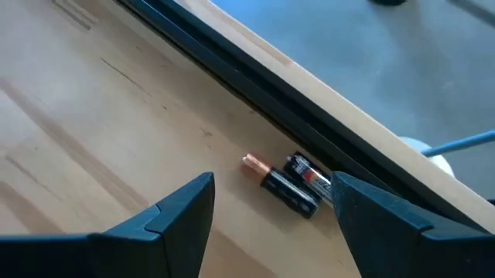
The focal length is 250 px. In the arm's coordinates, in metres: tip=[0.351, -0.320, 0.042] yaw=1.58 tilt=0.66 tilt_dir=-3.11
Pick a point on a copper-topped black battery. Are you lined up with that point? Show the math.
Copper-topped black battery: at (302, 200)
Spot straight below the gripper: (271, 189)
Offset right in the image ~ 0.017 m
Offset up in the image ~ -0.006 m
Image right, in the arm's axes = (cos(yaw), sin(yaw)) = (cos(1.58), sin(1.58)) = (-0.009, 1.000)
Image up, in the arm's axes = (-sin(yaw), cos(yaw)) = (-1.000, -0.009)
Move = offset right * image right + offset up * image up = 0.017 * (-0.009, 1.000) + (-0.006) * (-1.000, -0.009) = (0.006, 0.017) m
Target = tip + move = (0.351, -0.320) + (0.006, 0.017) = (0.357, -0.303) m
Distance to move = sqrt(0.006**2 + 0.017**2) = 0.018 m
Lined up (within 0.02 m)? 0.018 < 0.02, so yes
